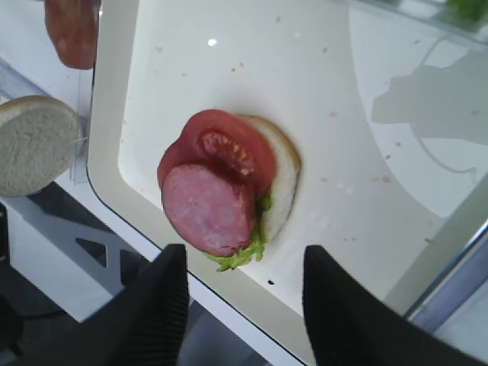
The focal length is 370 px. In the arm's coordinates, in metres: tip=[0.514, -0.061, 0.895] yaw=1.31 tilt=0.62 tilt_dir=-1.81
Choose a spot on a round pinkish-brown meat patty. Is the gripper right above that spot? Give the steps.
Round pinkish-brown meat patty: pixel (209, 207)
Spot straight below the gripper: (366, 167)
Offset right in the image ≈ -0.075 m
Offset up in the image ≈ -0.029 m
Image right, in the arm's axes = (cos(yaw), sin(yaw)) = (cos(1.31), sin(1.31)) = (0.258, 0.966)
Image up, in the arm's axes = (-sin(yaw), cos(yaw)) = (-0.966, 0.258)
Move = offset right * image right + offset up * image up = -0.075 * (0.258, 0.966) + (-0.029) * (-0.966, 0.258) = (0.009, -0.080) m
Goal = tip + move = (0.514, -0.061) + (0.009, -0.080) = (0.523, -0.141) m
Length of the move = sqrt(0.009^2 + (-0.080)^2) = 0.081 m
Lined up (within 0.02 m)? 0.081 >= 0.02, so no
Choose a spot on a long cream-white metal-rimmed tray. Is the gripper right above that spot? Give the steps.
Long cream-white metal-rimmed tray: pixel (375, 98)
Spot straight below the gripper: (366, 167)
Offset right in the image ≈ 0.000 m
Offset up in the image ≈ 0.038 m
Image right, in the arm's axes = (cos(yaw), sin(yaw)) = (cos(1.31), sin(1.31)) = (0.258, 0.966)
Image up, in the arm's axes = (-sin(yaw), cos(yaw)) = (-0.966, 0.258)
Move = offset right * image right + offset up * image up = 0.000 * (0.258, 0.966) + 0.038 * (-0.966, 0.258) = (-0.037, 0.010) m
Goal = tip + move = (0.514, -0.061) + (-0.037, 0.010) = (0.477, -0.051) m
Length of the move = sqrt((-0.037)^2 + 0.010^2) = 0.038 m
Lined up (within 0.02 m)? 0.038 >= 0.02, so no
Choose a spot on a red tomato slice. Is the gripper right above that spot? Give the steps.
Red tomato slice: pixel (216, 139)
Spot straight below the gripper: (366, 167)
Offset right in the image ≈ -0.076 m
Offset up in the image ≈ 0.011 m
Image right, in the arm's axes = (cos(yaw), sin(yaw)) = (cos(1.31), sin(1.31)) = (0.258, 0.966)
Image up, in the arm's axes = (-sin(yaw), cos(yaw)) = (-0.966, 0.258)
Move = offset right * image right + offset up * image up = -0.076 * (0.258, 0.966) + 0.011 * (-0.966, 0.258) = (-0.030, -0.071) m
Goal = tip + move = (0.514, -0.061) + (-0.030, -0.071) = (0.484, -0.132) m
Length of the move = sqrt((-0.030)^2 + (-0.071)^2) = 0.077 m
Lined up (within 0.02 m)? 0.077 >= 0.02, so no
